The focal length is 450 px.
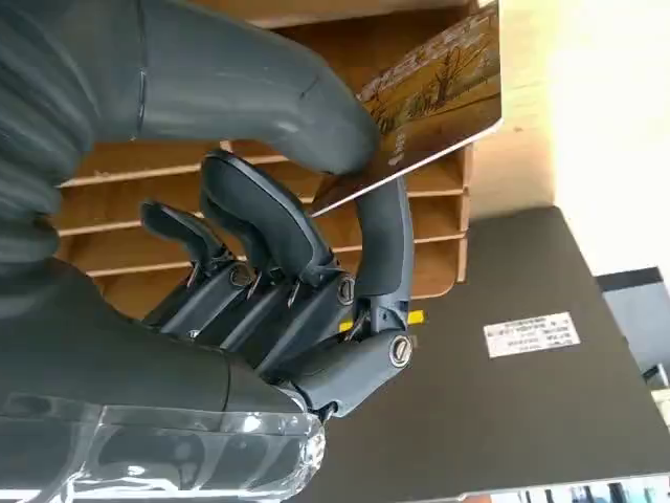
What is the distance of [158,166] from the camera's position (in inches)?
7.74

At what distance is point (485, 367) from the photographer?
1.061 feet

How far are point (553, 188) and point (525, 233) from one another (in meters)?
0.05

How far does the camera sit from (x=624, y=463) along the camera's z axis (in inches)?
9.79

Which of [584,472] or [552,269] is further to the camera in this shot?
[552,269]

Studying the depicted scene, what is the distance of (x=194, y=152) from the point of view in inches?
7.72

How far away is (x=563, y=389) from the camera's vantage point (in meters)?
0.29

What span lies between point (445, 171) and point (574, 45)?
0.16m

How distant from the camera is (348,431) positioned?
12.80 inches

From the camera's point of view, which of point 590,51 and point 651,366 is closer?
point 590,51

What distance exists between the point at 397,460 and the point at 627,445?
14.2 cm

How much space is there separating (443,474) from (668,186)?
0.36 meters

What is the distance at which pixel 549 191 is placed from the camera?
41.2cm

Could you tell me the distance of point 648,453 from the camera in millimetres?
247

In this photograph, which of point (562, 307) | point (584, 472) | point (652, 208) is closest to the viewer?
point (584, 472)

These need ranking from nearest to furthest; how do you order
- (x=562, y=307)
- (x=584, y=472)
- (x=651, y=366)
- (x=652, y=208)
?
(x=584, y=472) < (x=562, y=307) < (x=652, y=208) < (x=651, y=366)

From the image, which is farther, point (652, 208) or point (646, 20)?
point (652, 208)

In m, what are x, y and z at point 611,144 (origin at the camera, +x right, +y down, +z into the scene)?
(0.235, -0.091, 0.365)

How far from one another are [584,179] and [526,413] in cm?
23.3

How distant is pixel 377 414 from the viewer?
12.90 inches

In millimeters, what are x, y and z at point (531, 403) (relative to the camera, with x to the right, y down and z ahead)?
(132, 103, 293)

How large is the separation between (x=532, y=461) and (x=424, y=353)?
0.11 meters

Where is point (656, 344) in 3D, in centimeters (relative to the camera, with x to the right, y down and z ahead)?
(199.4, 57.5, 262.9)
